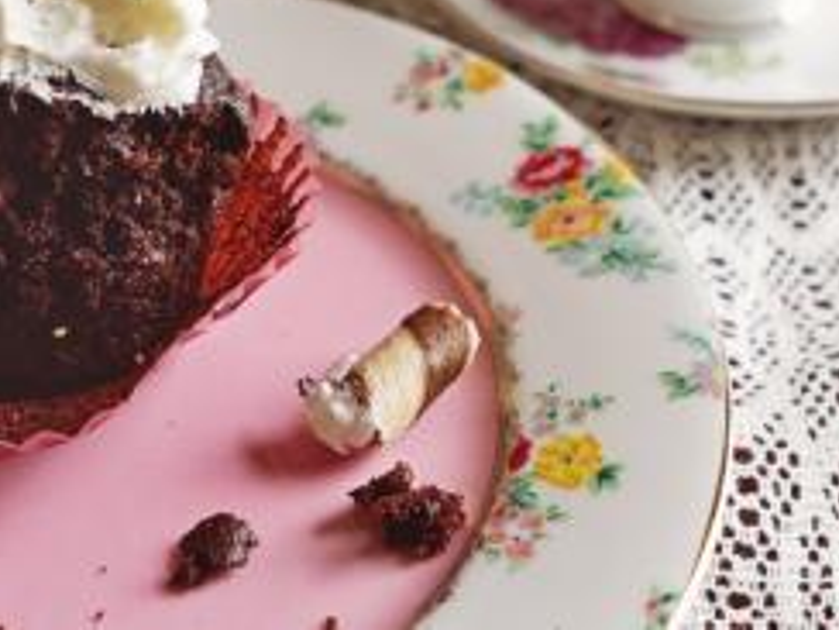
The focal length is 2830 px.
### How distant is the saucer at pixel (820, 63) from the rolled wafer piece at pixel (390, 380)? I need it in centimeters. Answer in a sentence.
The 3D distance between the rolled wafer piece at pixel (390, 380) and the saucer at pixel (820, 63) comes to 12.7 centimetres.

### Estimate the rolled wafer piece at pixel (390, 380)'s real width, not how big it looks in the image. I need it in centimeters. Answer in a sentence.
The width across the rolled wafer piece at pixel (390, 380) works out to 1.2 centimetres.

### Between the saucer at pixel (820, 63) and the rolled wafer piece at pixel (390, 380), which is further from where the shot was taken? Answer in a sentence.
Of the pair the rolled wafer piece at pixel (390, 380) and the saucer at pixel (820, 63), the one farther out is the saucer.

